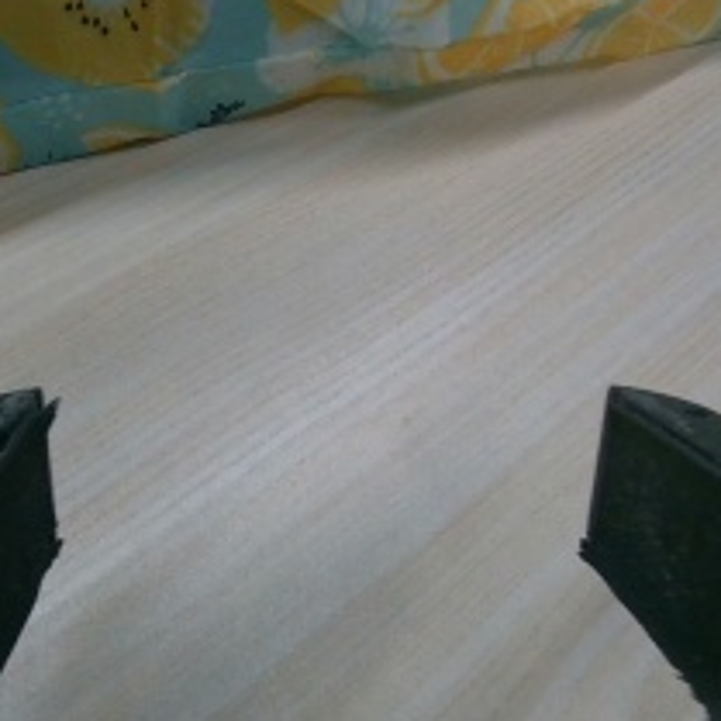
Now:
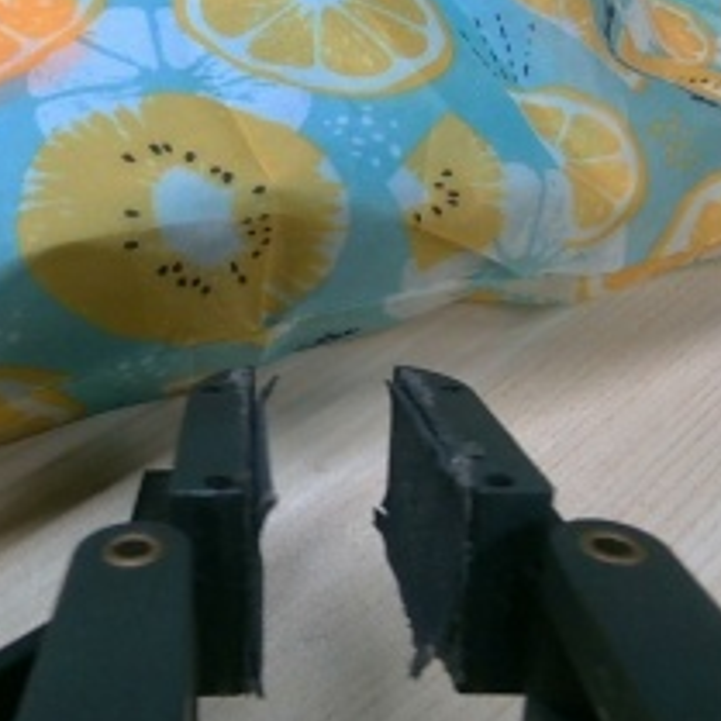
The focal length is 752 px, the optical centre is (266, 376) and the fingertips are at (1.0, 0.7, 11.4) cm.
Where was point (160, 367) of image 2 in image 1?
[77, 108]
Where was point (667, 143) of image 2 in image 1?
out of view
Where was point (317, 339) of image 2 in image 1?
[210, 110]
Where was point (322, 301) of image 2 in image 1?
[204, 57]
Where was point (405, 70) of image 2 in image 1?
out of view
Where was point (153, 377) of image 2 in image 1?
[72, 120]
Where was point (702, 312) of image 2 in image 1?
[541, 108]
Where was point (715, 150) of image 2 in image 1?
out of view
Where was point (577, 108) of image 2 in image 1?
out of view
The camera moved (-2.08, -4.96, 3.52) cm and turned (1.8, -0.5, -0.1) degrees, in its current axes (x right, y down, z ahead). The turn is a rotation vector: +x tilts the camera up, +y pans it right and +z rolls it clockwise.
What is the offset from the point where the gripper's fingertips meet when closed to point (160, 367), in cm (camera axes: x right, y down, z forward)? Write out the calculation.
Match in image 1: (77, 108)
Lens distortion: small
Corrected for the turn = (77, 108) rotated by (-1.8, 0.5, 0.1) degrees = (86, 135)
Shift in y = 135 - 367 = -232 px
Pixels from centre = 135 - 376 = -241 px
Depth = (focal length × move down - pixels from centre × move ahead) / shift = (752 × (-4.96) - (-241) × 3.52) / (-232) = (-3729.92 - (-848.32)) / (-232) = -2881.6 / (-232) = 12.4 cm
Right of the camera = (x - centre x) × depth / focal length = (160 - 266) × 12.4 / 752 = -1.7 cm
Down from the camera = (y - centre y) × depth / focal length = (367 - 376) × 12.4 / 752 = -0.1 cm
Offset = (right, down, depth) - fingertips = (-1.7, -0.1, 12.4) - (1.0, 0.7, 11.4) = (-2.7, -0.8, 1.0) cm
Would closing now pinch that exact spot? maybe
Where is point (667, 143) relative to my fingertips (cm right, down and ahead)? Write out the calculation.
Match in image 1: out of view, so can't triangulate
Estimated depth ≈ 13.6 cm
Right of the camera = (x - centre x) × depth / focal length = (667 - 266) × 13.6 / 752 = 7.3 cm
Down from the camera = (y - centre y) × depth / focal length = (143 - 376) × 13.6 / 752 = -4.2 cm
Offset = (right, down, depth) - fingertips = (7.3, -4.2, 13.6) - (1.0, 0.7, 11.4) = (6.3, -4.9, 2.2) cm
Would closing now pinch that exact spot? no
